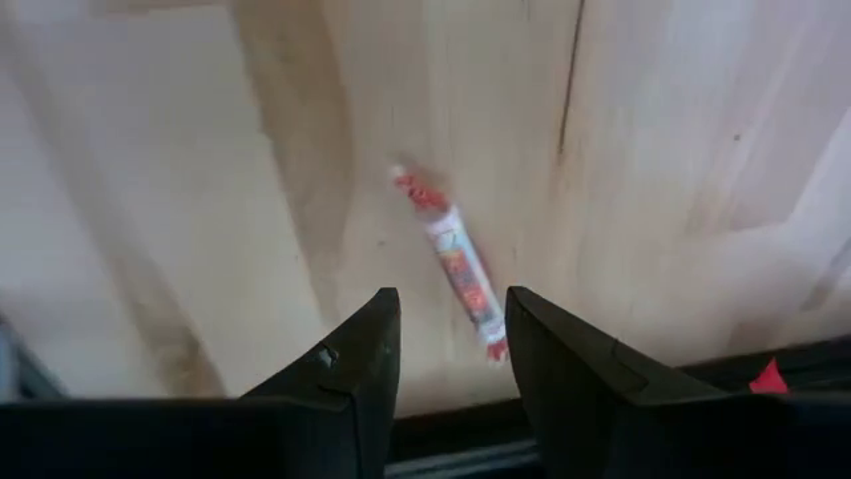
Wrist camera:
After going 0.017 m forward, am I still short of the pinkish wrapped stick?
yes

